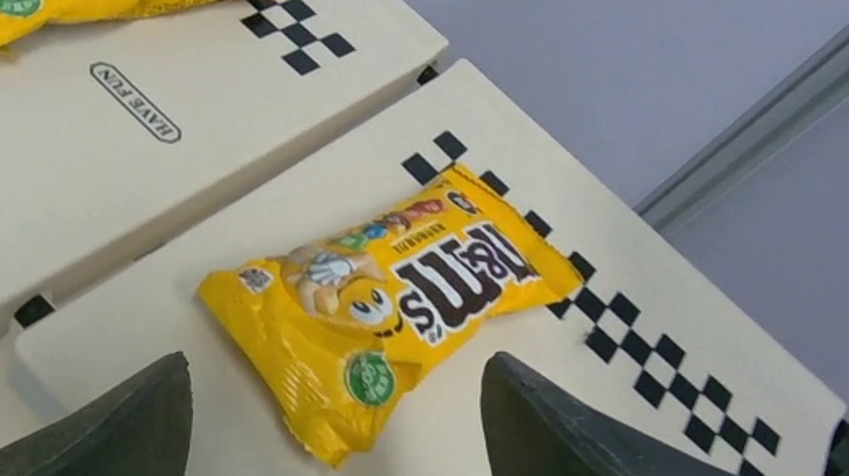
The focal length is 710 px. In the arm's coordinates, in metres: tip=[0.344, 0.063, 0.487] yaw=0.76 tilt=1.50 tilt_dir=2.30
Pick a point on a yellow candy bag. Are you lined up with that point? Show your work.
Yellow candy bag: at (393, 296)
Going straight down, the gripper lands at: (261, 453)
Error right in the image ≈ 0.031 m
Error up in the image ≈ 0.045 m
Image right, in the arm's axes = (cos(yaw), sin(yaw)) = (cos(0.76), sin(0.76)) = (0.725, 0.689)
Image up, in the arm's axes = (-sin(yaw), cos(yaw)) = (-0.689, 0.725)
Move = error right × image right + error up × image up = 0.031 × (0.725, 0.689) + 0.045 × (-0.689, 0.725) = (-0.009, 0.054) m
Goal = tip + move = (0.344, 0.063) + (-0.009, 0.054) = (0.335, 0.117) m
Length of the move = √((-0.009)² + 0.054²) = 0.055 m
Lined up (within 0.02 m)? 0.055 ≥ 0.02, so no
